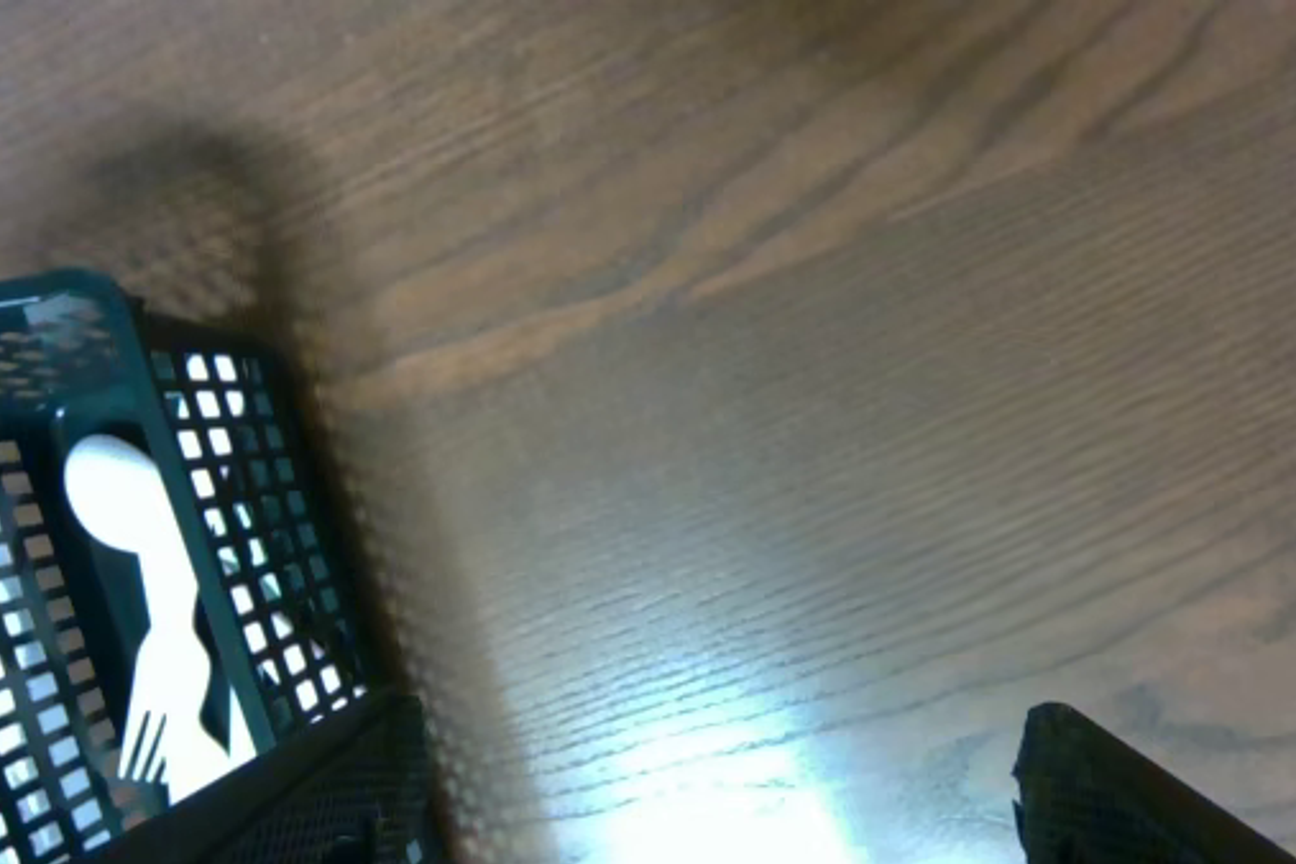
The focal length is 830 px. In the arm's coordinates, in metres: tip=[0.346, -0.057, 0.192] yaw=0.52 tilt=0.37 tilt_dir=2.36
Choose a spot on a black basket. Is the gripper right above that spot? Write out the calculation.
Black basket: pixel (44, 366)
Spot straight below the gripper: (778, 516)
Error right in the picture: about -0.248 m
Error up in the picture: about 0.052 m
Picture right, in the arm's axes = (cos(yaw), sin(yaw)) = (cos(0.52), sin(0.52)) = (0.868, 0.497)
Picture up, in the arm's axes = (-sin(yaw), cos(yaw)) = (-0.497, 0.868)
Move = error right * picture right + error up * picture up = -0.248 * (0.868, 0.497) + 0.052 * (-0.497, 0.868) = (-0.241, -0.078) m
Target = tip + move = (0.346, -0.057) + (-0.241, -0.078) = (0.105, -0.135) m
Length of the move = sqrt((-0.241)^2 + (-0.078)^2) = 0.253 m
Lined up (within 0.02 m)? 0.253 >= 0.02, so no
